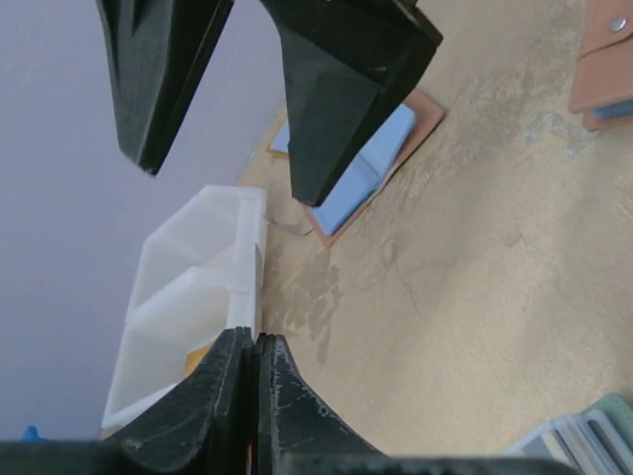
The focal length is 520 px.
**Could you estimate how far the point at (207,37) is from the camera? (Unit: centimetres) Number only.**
14.1

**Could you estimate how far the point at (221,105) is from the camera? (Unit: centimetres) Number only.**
69.4

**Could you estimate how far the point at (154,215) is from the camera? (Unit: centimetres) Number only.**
68.2

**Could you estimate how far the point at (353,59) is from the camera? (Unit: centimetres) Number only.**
21.1

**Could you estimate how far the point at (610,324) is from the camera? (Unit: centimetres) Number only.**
28.3

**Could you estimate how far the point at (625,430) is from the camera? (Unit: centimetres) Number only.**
24.7

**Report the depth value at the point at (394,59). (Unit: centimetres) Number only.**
20.5

